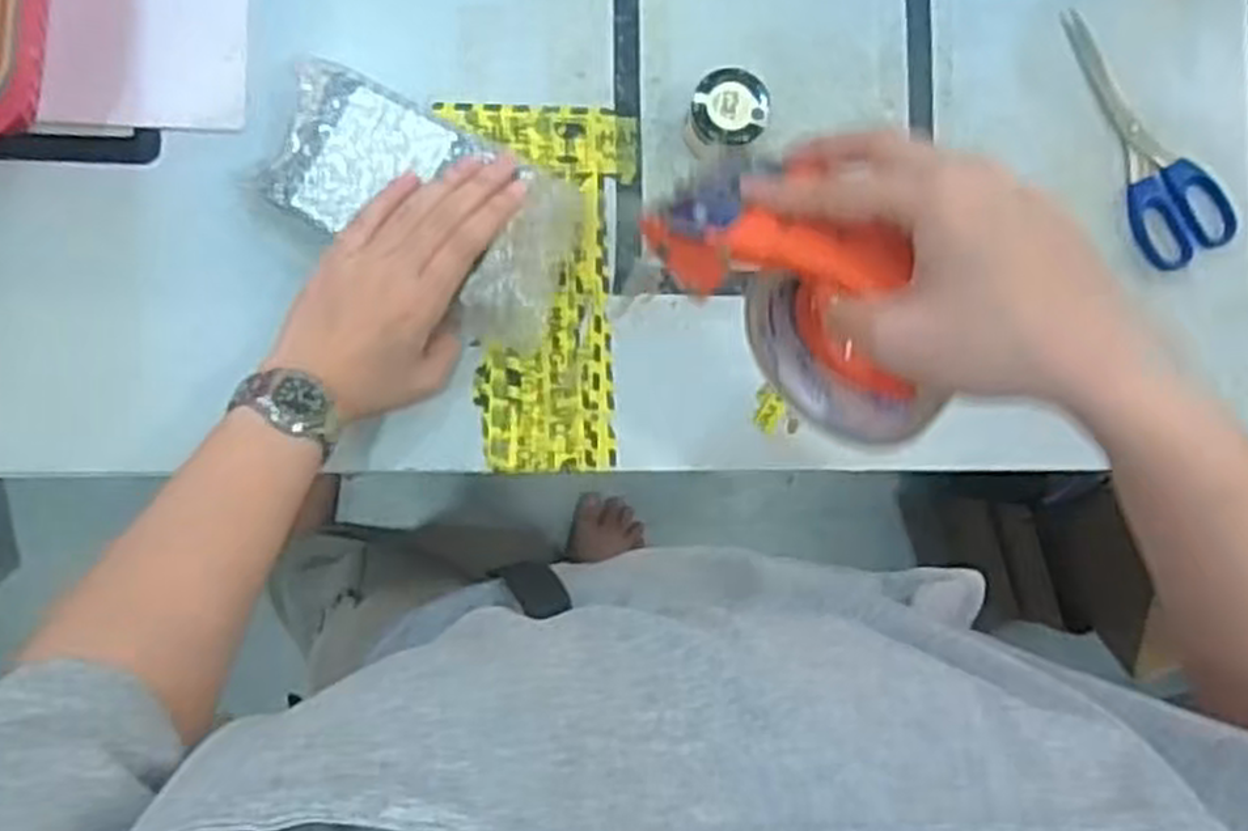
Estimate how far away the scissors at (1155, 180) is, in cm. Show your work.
Edges: (1068, 10), (1196, 257)
Real size across the view ≈ 17.2 cm
Apparent size = √((1196 - 1068)² + (257 - 10)²) = 278 px
Focal length ≈ 1030 px
Depth = focal length · real size / apparent size = 1030 · 17.2 / 278 = 63.7 cm
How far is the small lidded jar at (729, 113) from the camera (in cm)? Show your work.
Edges: (688, 108), (771, 108)
Real size across the view ≈ 4.8 cm
Apparent size = 771 - 688 = 83 px
Depth = focal length · real size / apparent size = 1030 · 4.8 / 83 = 59.6 cm
